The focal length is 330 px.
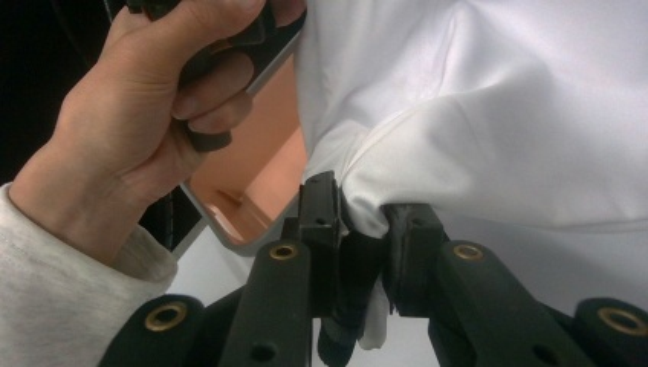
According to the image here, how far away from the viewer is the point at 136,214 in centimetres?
19.1

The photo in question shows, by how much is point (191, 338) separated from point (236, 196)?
15.22 inches

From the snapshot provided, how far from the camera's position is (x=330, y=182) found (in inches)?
3.97

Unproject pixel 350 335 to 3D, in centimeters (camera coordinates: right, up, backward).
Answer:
(0.7, -4.1, -9.0)

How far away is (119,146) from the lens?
0.522ft

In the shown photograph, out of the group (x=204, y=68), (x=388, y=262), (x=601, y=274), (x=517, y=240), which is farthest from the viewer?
(x=517, y=240)

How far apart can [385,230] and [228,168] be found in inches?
13.94

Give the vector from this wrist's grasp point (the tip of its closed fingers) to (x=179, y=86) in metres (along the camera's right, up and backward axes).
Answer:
(-0.082, 0.056, -0.055)

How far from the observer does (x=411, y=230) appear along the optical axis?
3.00 inches

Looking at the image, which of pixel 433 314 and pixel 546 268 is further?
pixel 546 268

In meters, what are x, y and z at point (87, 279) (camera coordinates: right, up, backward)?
(-0.129, -0.052, -0.180)

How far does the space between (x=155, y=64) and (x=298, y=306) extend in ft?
0.44

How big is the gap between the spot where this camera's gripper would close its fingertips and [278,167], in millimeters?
319

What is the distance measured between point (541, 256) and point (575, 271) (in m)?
0.02

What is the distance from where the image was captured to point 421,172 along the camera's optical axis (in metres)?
0.09

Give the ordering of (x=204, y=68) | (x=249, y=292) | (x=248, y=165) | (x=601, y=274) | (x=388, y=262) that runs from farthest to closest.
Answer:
(x=248, y=165), (x=601, y=274), (x=204, y=68), (x=388, y=262), (x=249, y=292)

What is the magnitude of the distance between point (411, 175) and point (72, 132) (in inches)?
6.30

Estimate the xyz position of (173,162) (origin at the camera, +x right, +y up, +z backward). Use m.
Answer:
(-0.083, 0.011, -0.183)

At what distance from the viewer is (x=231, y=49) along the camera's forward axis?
18.0cm

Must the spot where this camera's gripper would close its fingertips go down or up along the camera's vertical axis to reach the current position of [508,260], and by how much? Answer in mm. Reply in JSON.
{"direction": "down", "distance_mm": 48}

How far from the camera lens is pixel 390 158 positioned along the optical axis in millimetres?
95

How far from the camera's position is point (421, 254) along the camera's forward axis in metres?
0.08

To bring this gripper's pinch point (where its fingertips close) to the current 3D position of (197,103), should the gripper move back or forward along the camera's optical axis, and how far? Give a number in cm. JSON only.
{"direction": "forward", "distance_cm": 5.6}

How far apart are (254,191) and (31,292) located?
270mm

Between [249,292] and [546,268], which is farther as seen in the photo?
[546,268]

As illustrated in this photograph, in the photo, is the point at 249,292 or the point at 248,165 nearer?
the point at 249,292

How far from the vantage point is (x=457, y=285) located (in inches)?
2.46
